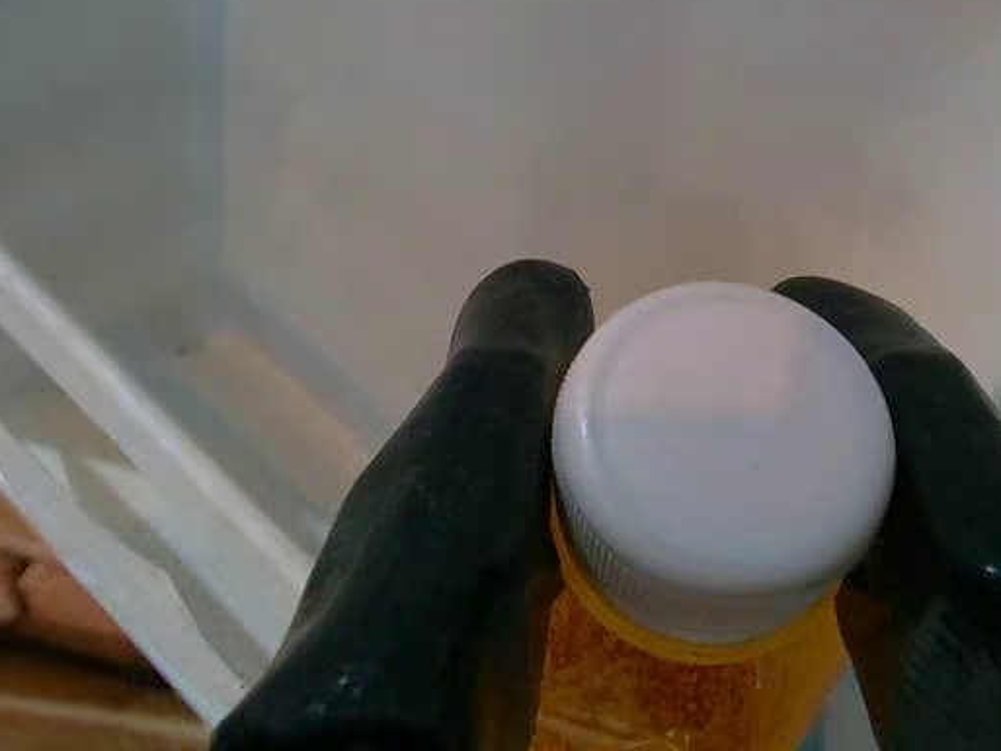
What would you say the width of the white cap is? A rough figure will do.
1 inch.

